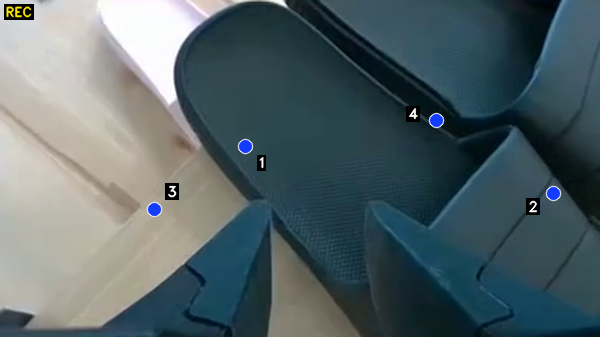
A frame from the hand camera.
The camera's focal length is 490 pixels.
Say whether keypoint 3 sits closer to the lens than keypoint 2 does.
no
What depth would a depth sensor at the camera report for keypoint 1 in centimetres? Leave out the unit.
24.0
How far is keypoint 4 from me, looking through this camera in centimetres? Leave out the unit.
26.1
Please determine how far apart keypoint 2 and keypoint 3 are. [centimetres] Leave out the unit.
18.5
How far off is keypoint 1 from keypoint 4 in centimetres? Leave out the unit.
10.1
